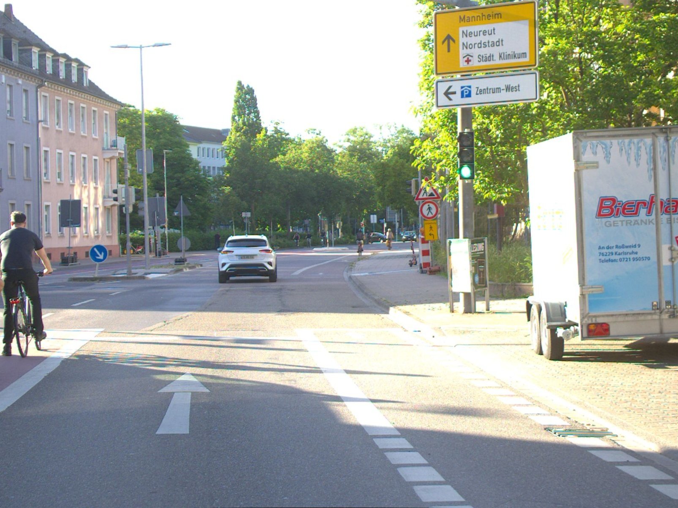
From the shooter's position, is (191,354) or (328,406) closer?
(328,406)

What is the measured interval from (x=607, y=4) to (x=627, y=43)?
1846 mm

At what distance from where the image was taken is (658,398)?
13513 millimetres

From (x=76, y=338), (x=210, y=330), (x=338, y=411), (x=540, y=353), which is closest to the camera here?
(x=338, y=411)

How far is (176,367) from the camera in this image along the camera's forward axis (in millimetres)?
17023

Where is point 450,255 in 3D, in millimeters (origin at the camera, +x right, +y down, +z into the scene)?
(3454, 49, 44957)

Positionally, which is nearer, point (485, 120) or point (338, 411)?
point (338, 411)

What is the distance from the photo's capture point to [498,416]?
12.7 meters

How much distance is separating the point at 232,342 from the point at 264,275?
77.7 feet

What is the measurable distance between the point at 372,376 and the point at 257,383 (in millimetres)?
1433

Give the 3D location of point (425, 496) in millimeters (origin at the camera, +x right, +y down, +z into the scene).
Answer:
(520, 1452, 8769)

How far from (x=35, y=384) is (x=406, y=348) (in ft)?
20.9

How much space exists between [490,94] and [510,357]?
743 centimetres

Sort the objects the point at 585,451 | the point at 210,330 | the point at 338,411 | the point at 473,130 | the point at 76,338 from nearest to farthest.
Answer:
the point at 585,451, the point at 338,411, the point at 76,338, the point at 210,330, the point at 473,130

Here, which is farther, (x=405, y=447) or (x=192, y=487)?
(x=405, y=447)

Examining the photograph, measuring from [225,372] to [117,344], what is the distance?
4.57 metres

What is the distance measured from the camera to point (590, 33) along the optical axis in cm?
2683

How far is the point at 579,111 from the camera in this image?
29.1 m

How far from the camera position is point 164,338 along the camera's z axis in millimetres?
21627

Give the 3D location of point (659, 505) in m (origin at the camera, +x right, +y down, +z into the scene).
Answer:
(1.88, 1.47, 8.54)

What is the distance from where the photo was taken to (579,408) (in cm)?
1319

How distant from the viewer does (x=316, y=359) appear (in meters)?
18.2

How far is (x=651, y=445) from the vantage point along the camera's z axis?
35.9 feet
